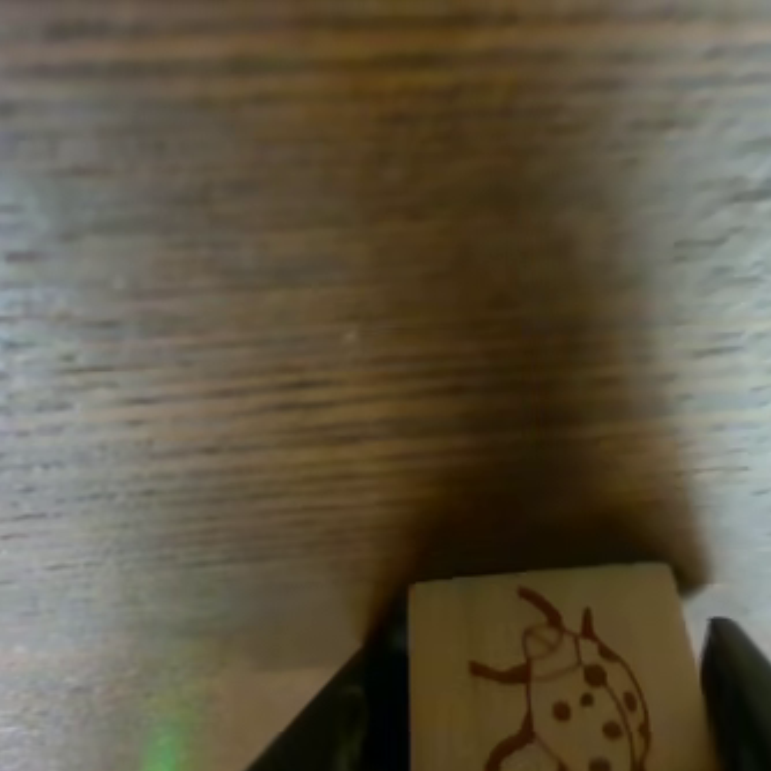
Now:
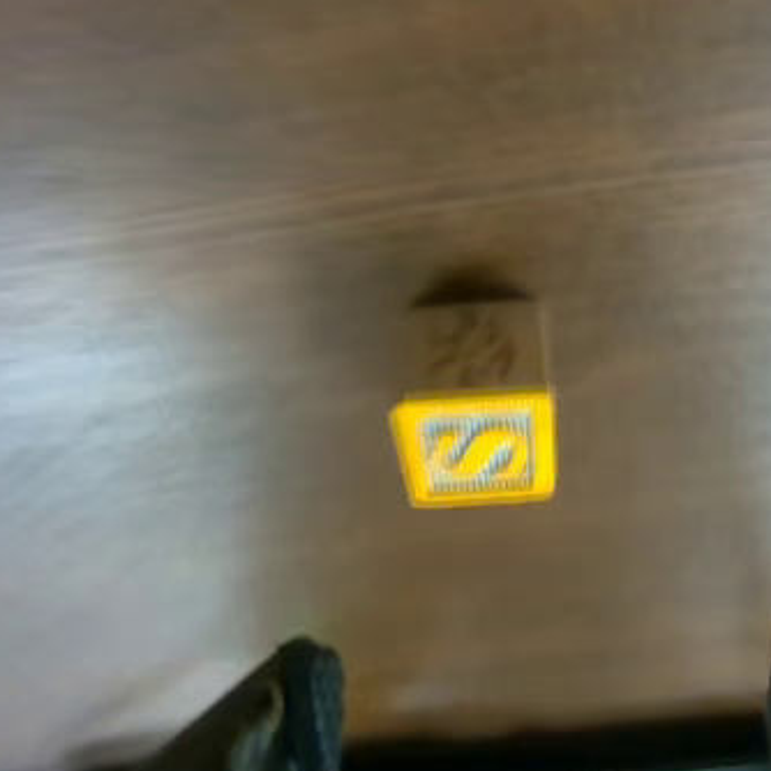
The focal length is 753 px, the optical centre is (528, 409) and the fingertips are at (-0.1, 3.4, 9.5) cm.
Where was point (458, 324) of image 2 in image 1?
[530, 624]
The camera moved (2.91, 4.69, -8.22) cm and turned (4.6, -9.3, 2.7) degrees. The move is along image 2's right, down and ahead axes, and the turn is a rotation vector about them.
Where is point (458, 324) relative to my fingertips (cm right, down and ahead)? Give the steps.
Match in image 1: (530, 624)
Lens distortion: small
Corrected for the turn = (530, 624) rotated by (-4.6, 9.3, -2.7) degrees = (667, 692)
Parallax in y = 692 − 324 = 368 px
Pixels from centre = 692 − 409 = 283 px
Depth = (focal length × move down − pixels from centre × move ahead) ÷ parallax = (753 × 4.69 − 283 × (-8.22)) ÷ 368 = (3531.57 − (-2326.26)) ÷ 368 = 5857.83 ÷ 368 = 15.9 cm
Right of the camera = (x − centre x) × depth ÷ focal length = (458 − 528) × 15.9 ÷ 753 = -1.5 cm
Down from the camera = (y − centre y) × depth ÷ focal length = (324 − 409) × 15.9 ÷ 753 = -1.8 cm
Offset = (right, down, depth) − fingertips = (-1.5, -1.8, 15.9) − (-0.1, 3.4, 9.5) = (-1.4, -5.2, 6.4) cm
Would the fingertips close on that exact spot? no
